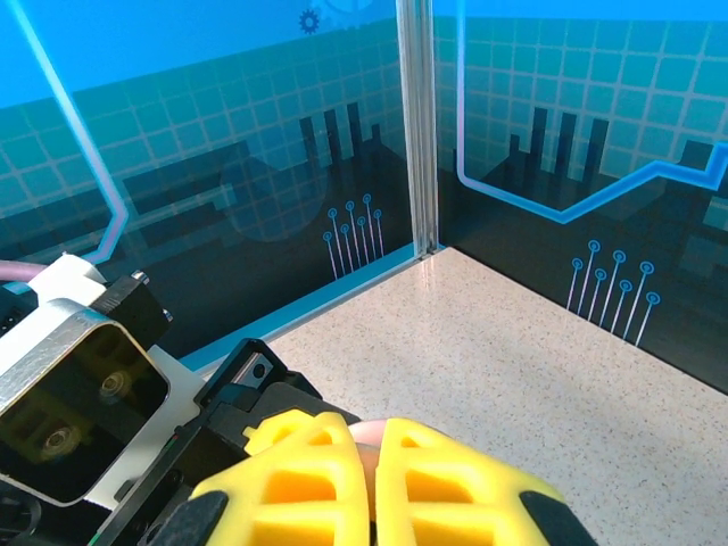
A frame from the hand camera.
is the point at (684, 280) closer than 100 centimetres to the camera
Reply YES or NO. YES
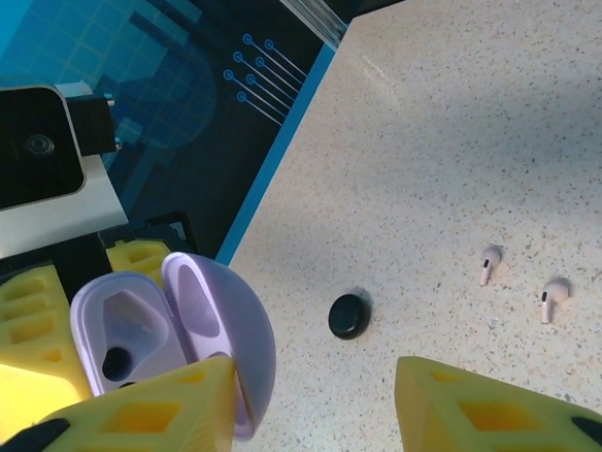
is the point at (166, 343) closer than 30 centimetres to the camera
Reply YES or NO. YES
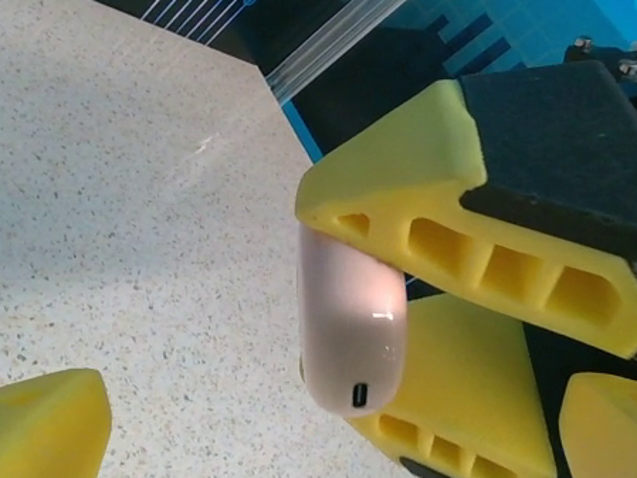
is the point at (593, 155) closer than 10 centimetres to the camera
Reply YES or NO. YES
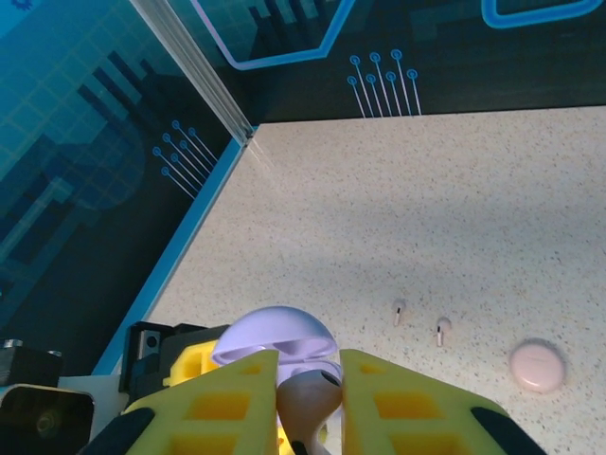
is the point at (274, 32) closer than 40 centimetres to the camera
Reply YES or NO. NO
